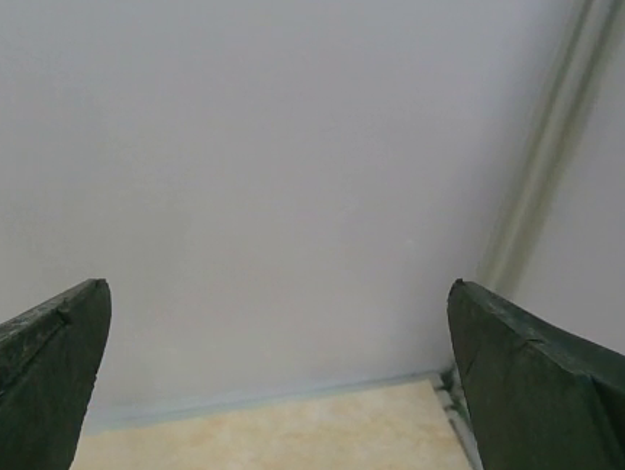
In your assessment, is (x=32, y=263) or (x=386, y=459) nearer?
(x=32, y=263)

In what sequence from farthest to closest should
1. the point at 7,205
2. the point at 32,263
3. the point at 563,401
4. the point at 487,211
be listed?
1. the point at 487,211
2. the point at 32,263
3. the point at 7,205
4. the point at 563,401

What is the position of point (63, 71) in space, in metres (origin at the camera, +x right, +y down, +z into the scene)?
(-0.186, -0.122, 0.413)

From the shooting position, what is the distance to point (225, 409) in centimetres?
67.6

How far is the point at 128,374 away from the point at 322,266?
0.824 feet

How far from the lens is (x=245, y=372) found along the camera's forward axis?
2.226 ft

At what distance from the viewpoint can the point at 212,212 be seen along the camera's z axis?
0.53 meters

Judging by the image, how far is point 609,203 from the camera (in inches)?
19.50

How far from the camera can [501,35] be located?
0.49 m

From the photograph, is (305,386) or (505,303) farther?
(305,386)

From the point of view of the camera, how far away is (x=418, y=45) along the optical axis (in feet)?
1.55

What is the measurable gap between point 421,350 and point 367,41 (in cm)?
42.3

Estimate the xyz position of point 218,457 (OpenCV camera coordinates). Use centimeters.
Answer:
(-10.4, 24.5, 62.8)

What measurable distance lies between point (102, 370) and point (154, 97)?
330 millimetres

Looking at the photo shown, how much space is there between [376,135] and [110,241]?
26.3cm

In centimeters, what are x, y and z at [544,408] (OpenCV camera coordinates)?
(4.0, 3.0, 10.0)

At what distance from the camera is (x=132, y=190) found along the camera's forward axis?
491 millimetres

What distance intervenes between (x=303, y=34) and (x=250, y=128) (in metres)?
0.09

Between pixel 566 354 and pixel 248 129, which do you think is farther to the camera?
pixel 248 129

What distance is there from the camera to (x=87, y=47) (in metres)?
0.41

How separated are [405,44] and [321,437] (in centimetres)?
43.9

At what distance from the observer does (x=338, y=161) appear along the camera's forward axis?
52.7 centimetres

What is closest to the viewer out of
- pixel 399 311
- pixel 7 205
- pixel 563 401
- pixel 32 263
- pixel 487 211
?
pixel 563 401
